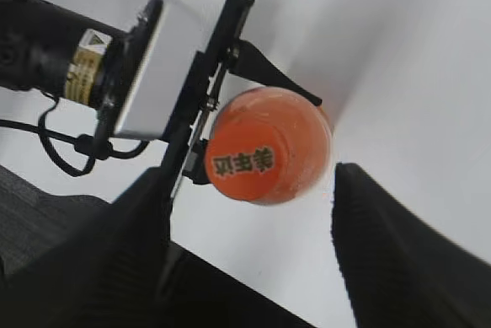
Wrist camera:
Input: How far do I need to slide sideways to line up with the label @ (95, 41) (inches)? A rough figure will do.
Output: Left 4 inches
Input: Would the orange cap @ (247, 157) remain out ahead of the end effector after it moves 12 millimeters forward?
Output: Yep
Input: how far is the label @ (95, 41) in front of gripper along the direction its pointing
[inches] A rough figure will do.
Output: 6 inches
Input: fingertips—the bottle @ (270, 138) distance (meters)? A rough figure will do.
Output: 0.03 meters
